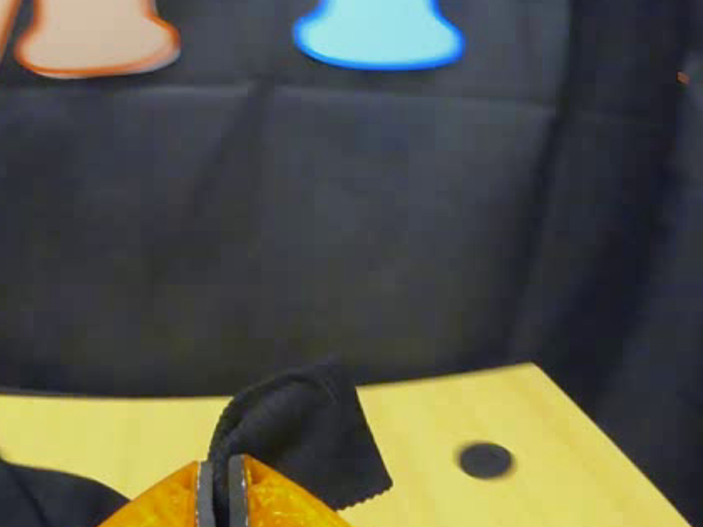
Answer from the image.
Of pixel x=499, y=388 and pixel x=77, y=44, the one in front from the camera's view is pixel x=77, y=44.
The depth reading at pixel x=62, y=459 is 38.5 centimeters.
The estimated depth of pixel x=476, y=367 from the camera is 68.7 centimeters.
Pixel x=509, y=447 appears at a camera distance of 46.6 centimeters.
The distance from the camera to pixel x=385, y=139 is 54.5 centimeters.
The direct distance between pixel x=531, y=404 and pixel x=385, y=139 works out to 33.8 centimeters.
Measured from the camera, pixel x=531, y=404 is 53.9 centimeters away.
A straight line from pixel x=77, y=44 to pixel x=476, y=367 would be 61.1 centimeters long.
